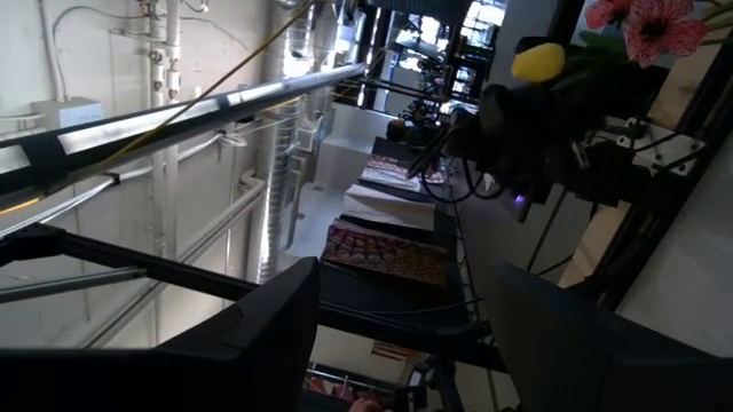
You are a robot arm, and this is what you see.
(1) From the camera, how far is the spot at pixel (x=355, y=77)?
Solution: 17.8ft.
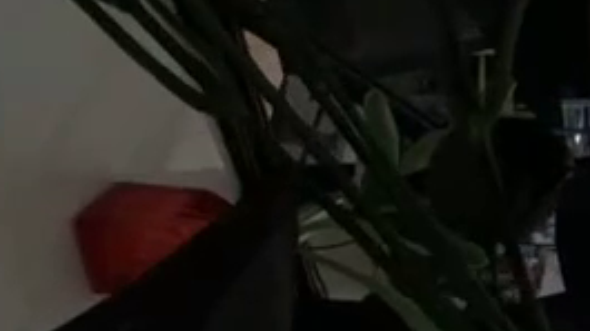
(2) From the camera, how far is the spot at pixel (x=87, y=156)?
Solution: 1.5ft.
